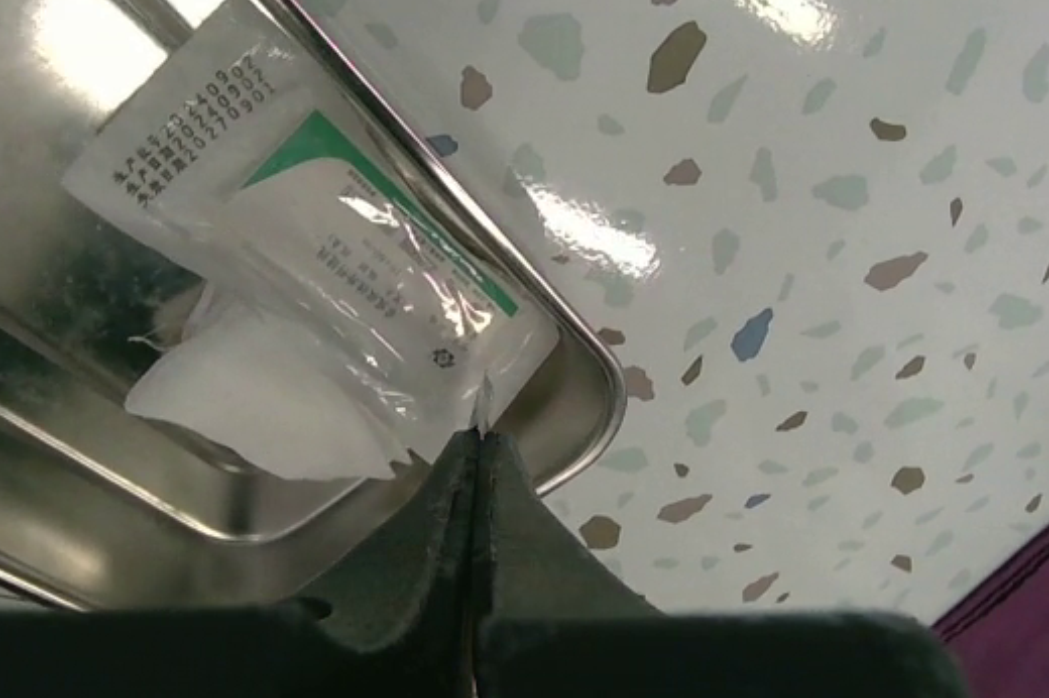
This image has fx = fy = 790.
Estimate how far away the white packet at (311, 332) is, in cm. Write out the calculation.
Actual size: about 12.2 cm
Opposite edges: (116, 118), (424, 456)
Size in pixels = sqrt((424 - 116)^2 + (456 - 118)^2) = 457 px
Depth = focal length * actual size / size in pixels = 790 * 12.2 / 457 = 21.1 cm
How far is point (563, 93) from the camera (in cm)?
20.7
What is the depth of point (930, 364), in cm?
29.5
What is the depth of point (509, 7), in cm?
19.2
